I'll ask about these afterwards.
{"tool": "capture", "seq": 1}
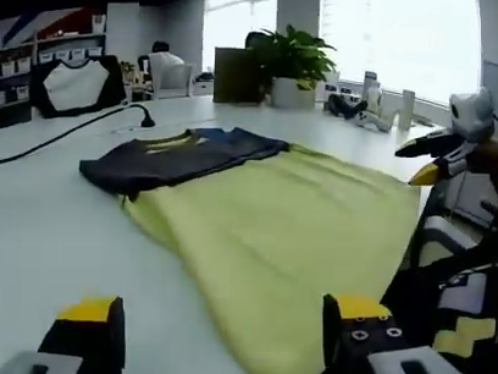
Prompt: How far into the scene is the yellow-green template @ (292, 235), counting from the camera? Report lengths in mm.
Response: 227 mm

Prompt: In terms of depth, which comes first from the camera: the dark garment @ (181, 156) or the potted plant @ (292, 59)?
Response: the dark garment

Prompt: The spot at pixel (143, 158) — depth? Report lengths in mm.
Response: 364 mm

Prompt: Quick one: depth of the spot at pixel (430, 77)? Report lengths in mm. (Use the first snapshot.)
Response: 1739 mm

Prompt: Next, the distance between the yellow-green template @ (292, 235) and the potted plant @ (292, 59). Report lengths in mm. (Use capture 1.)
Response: 923 mm

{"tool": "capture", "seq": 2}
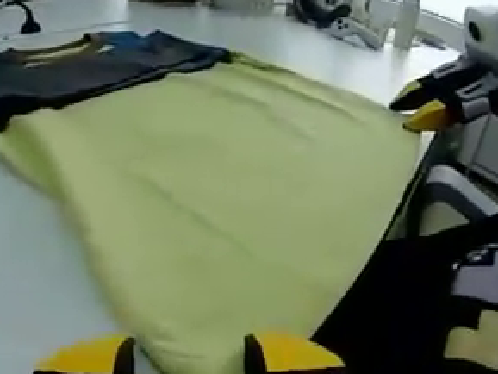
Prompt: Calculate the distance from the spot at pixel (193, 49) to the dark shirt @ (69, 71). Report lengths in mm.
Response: 170 mm

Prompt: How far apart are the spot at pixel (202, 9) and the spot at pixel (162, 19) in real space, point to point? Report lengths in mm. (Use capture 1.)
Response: 1414 mm

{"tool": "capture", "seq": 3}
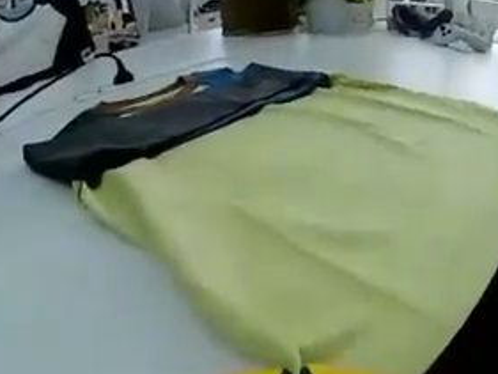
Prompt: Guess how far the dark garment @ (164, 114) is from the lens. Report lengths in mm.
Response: 376 mm

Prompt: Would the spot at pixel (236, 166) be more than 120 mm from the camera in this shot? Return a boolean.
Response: true

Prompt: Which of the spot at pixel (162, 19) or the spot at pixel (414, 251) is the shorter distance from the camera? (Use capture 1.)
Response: the spot at pixel (414, 251)

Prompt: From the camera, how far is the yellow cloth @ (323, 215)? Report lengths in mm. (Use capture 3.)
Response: 198 mm

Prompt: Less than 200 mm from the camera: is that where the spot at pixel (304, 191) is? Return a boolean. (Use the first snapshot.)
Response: false

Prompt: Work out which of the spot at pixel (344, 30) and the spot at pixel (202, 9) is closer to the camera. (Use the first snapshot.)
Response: the spot at pixel (344, 30)

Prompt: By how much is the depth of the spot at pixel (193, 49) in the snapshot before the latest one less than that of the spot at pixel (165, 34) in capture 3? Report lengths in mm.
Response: 2236 mm

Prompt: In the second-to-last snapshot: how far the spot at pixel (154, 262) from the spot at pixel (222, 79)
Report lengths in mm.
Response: 266 mm

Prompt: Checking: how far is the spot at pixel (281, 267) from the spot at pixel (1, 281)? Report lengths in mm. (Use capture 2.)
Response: 125 mm

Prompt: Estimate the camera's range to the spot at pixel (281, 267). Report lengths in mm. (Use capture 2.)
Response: 163 mm

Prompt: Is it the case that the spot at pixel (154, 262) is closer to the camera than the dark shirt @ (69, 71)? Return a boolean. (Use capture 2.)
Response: true

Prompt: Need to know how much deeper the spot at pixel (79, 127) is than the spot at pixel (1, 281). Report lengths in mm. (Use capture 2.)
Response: 116 mm

